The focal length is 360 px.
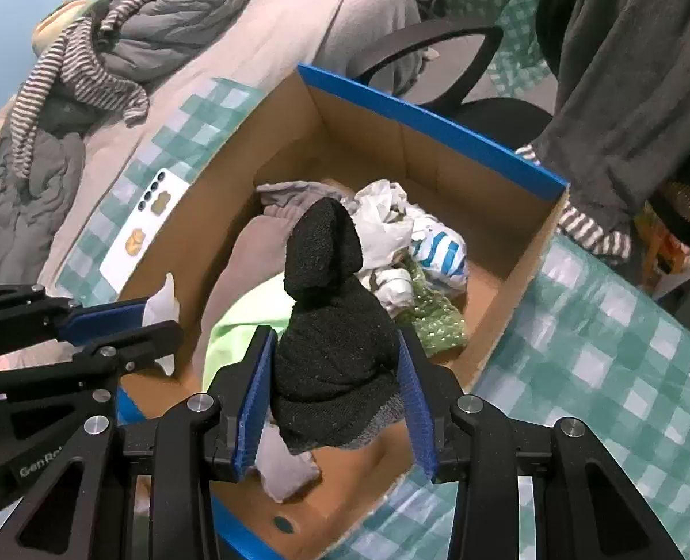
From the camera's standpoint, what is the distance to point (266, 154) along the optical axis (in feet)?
0.941

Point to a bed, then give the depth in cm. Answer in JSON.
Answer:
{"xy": [303, 8], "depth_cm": 76.8}

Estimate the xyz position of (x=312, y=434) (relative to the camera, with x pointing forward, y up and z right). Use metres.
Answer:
(0.104, -0.049, -0.010)

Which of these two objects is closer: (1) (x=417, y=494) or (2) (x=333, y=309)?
(2) (x=333, y=309)

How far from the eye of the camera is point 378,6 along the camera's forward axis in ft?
2.635

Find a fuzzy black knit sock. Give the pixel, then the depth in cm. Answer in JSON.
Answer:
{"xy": [335, 365], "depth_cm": 10.3}

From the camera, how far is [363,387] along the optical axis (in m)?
0.104

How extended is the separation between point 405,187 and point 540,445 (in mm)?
278

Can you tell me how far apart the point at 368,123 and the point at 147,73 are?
0.909 metres

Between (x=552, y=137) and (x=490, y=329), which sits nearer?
(x=490, y=329)

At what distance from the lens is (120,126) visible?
32.77 inches

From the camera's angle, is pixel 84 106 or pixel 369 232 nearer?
pixel 369 232

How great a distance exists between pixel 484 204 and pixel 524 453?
0.227 meters

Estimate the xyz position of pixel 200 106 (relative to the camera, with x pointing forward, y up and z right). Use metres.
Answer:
(0.413, 0.234, -0.197)

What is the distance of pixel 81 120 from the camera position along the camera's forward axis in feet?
2.699

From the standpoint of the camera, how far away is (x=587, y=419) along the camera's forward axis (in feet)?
0.782

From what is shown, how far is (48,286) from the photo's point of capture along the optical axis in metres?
0.764

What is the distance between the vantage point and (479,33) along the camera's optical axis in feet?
1.473

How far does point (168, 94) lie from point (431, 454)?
1055mm
